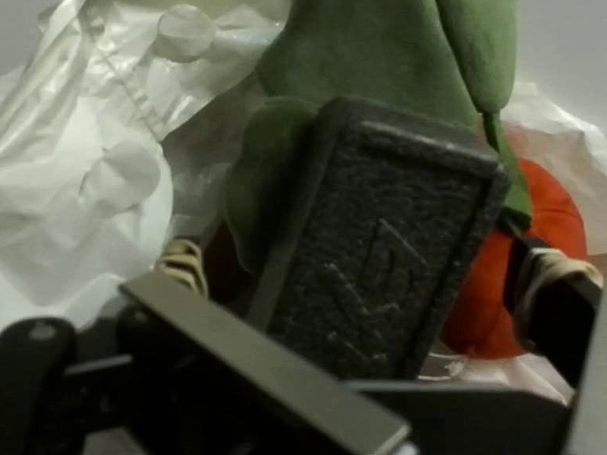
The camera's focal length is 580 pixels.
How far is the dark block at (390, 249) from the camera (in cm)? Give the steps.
True size ≈ 5.0 cm
Endpoints: (287, 214), (465, 275)
Size in the image = √((465 - 287)² + (275 - 214)²) = 188 px
Depth = focal length × true size / size in the image = 580 × 5.0 / 188 = 15.4 cm
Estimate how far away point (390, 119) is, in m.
0.149
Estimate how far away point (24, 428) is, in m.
0.079
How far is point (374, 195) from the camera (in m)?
0.148
